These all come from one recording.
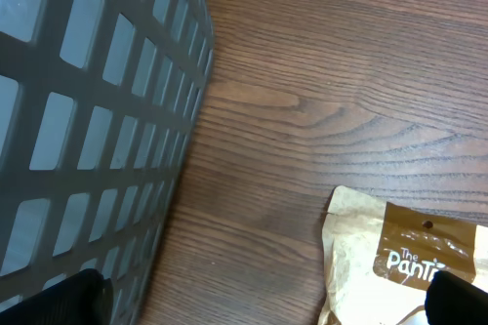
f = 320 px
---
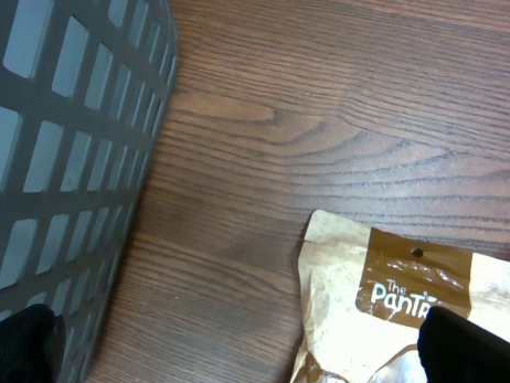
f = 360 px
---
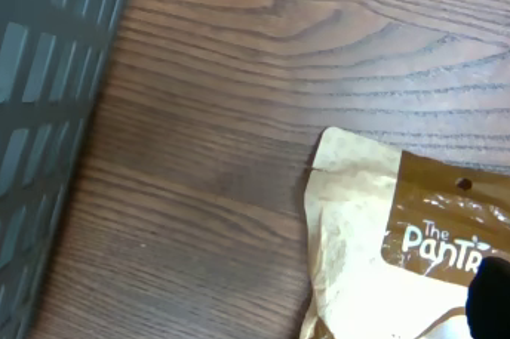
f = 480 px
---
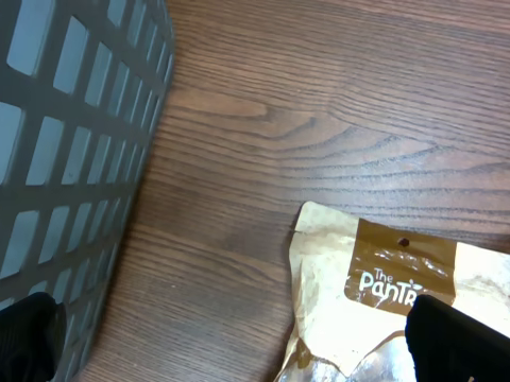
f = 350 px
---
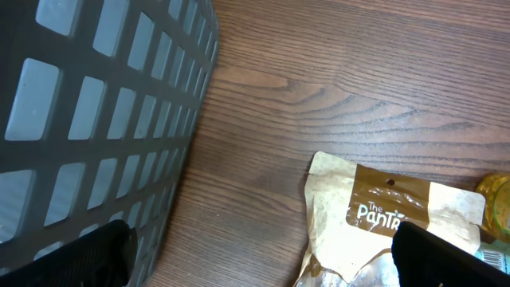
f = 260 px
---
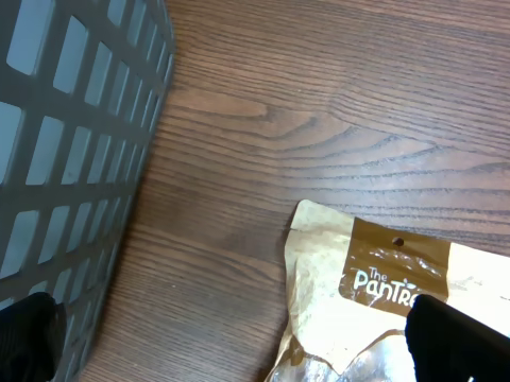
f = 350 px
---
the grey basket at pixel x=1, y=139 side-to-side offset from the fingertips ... left 2.8 in
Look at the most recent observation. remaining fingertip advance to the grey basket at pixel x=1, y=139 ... 1.4 in
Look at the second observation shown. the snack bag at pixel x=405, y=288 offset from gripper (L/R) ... right 4.6 in
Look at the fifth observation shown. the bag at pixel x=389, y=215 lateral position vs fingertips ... right 4.8 in
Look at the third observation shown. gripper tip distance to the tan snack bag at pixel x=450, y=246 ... 7.1 in
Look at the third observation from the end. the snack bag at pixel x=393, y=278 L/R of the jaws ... right
